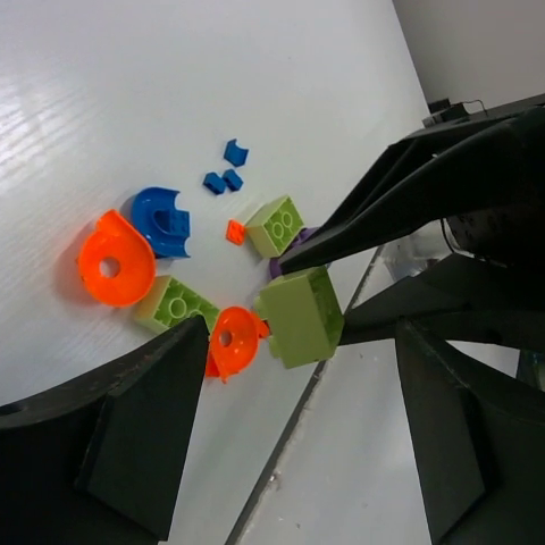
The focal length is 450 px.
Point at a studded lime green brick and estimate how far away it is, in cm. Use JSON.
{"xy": [275, 226], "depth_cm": 37.5}
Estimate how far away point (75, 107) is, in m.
0.262
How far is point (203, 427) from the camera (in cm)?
31.8
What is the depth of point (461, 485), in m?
0.083
